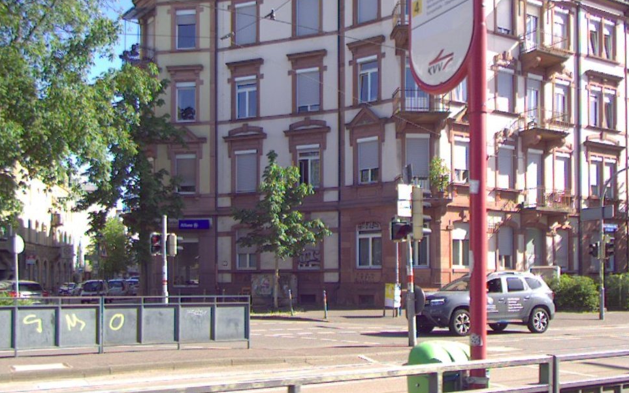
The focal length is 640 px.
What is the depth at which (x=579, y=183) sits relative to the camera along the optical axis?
1352 inches

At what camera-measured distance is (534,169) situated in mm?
33024

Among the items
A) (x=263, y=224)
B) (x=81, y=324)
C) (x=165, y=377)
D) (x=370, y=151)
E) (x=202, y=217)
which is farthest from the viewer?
(x=202, y=217)

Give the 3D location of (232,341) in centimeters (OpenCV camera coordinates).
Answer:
(-187, 317, 1443)

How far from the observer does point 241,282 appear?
3183cm

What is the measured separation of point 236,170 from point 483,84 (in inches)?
1184

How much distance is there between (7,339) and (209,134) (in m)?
23.2

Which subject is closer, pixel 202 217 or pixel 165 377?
pixel 165 377

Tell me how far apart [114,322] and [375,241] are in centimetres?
1959

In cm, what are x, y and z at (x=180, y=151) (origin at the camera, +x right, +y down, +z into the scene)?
(-691, -223, 3336)

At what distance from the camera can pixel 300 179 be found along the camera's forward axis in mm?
32275

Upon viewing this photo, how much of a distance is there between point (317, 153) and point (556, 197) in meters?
12.6

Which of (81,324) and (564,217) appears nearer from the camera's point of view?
(81,324)

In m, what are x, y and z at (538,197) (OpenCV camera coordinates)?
(11.25, 0.08, 32.83)

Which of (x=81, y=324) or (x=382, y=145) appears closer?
(x=81, y=324)

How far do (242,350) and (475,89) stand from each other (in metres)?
8.94

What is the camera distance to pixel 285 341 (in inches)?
549

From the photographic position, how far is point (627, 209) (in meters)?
36.5

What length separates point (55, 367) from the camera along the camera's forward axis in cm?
912

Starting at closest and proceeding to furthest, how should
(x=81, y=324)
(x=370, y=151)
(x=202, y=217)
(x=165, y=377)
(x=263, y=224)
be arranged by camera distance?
(x=165, y=377), (x=81, y=324), (x=263, y=224), (x=370, y=151), (x=202, y=217)

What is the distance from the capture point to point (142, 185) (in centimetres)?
2824

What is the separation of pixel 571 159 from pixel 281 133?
50.1 ft

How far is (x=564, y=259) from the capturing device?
1324 inches
